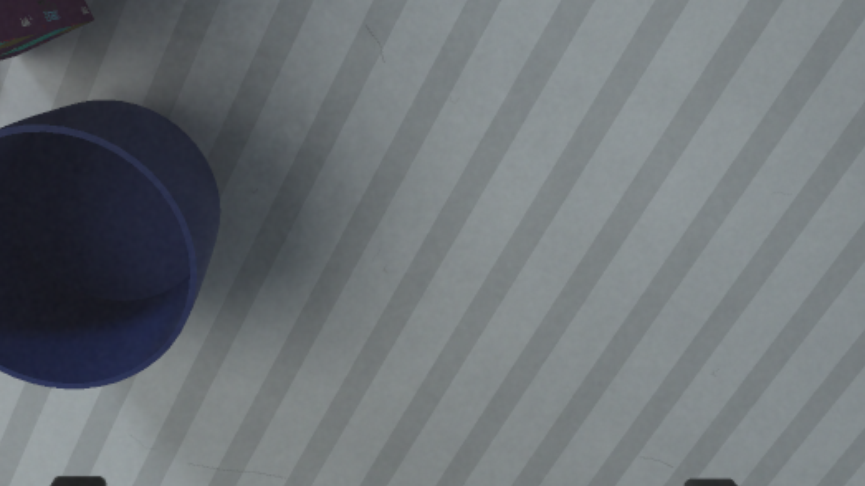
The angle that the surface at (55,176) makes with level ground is 0°.
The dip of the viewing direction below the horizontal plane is 71°.
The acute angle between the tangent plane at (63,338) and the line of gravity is 3°.
